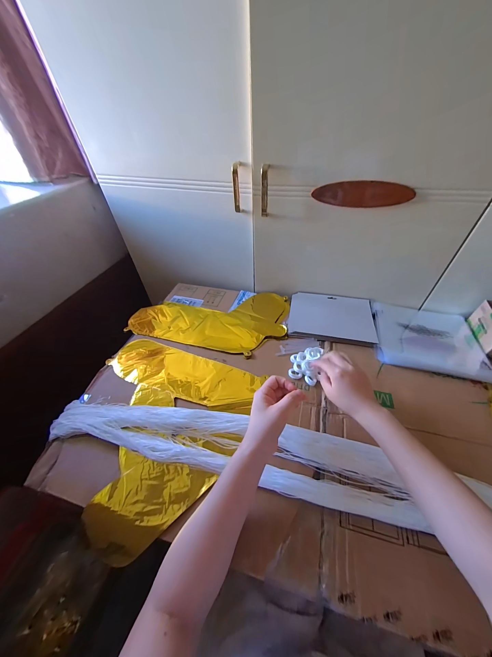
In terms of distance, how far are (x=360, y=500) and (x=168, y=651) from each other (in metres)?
0.29

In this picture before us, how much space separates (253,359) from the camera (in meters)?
0.53

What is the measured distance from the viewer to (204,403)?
459mm

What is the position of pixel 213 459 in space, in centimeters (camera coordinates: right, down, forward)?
(-5.3, 21.4, 37.7)

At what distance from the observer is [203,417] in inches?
16.52

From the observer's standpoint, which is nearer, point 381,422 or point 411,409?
point 381,422

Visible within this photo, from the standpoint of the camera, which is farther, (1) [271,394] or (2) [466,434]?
(2) [466,434]

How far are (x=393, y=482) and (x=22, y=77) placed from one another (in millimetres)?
1352

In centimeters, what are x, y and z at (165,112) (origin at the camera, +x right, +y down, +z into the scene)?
(-26.0, -70.1, 74.8)

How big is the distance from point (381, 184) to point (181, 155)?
0.70 meters

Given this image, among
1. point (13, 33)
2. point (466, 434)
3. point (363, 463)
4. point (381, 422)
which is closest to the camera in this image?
point (381, 422)

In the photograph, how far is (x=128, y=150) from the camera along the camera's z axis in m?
0.73

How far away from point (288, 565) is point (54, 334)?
89.5 centimetres

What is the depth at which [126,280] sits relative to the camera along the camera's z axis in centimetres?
101.2

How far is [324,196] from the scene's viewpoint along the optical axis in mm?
503

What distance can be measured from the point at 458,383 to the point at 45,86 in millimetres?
1313

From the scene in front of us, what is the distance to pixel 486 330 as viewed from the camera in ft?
1.73

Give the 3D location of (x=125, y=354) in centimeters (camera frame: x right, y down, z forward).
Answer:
(-28.5, 6.2, 54.7)

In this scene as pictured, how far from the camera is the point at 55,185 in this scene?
0.76 metres

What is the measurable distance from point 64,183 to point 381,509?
119.3 cm

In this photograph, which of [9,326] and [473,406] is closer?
[473,406]

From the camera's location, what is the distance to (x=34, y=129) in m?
0.73

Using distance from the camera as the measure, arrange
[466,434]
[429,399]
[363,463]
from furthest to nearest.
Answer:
[429,399], [466,434], [363,463]
